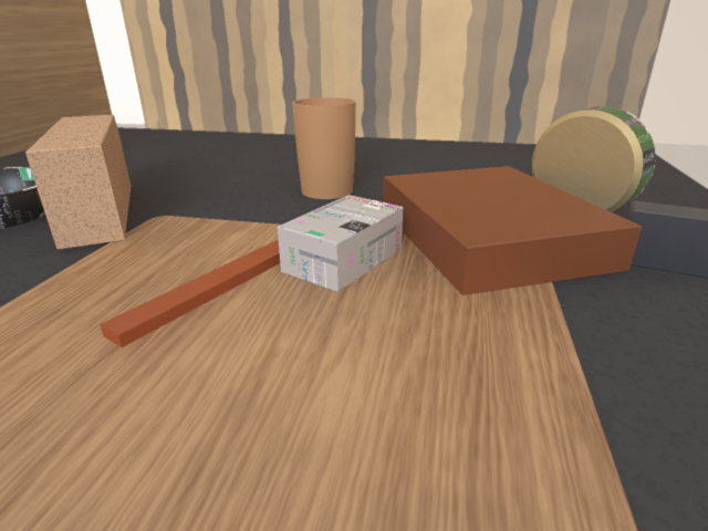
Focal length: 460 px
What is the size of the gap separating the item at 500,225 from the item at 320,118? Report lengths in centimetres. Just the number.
5.6
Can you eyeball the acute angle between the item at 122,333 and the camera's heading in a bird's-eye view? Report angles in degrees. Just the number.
35
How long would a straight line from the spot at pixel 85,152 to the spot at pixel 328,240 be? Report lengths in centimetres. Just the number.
18.2
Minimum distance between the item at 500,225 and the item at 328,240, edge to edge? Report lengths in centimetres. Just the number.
1.1
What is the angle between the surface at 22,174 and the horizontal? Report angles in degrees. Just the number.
78
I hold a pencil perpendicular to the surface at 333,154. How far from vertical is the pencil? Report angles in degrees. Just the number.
87
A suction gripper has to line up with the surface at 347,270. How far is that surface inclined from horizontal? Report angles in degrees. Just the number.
90
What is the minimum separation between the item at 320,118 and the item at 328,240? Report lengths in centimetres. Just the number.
9.1
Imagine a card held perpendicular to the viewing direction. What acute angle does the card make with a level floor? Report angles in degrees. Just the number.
63
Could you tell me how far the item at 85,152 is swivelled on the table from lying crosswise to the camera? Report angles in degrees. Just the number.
68
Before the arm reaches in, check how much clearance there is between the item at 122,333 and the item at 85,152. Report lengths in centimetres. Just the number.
10.5
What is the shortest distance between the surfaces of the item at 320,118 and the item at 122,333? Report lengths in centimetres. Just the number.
8.3
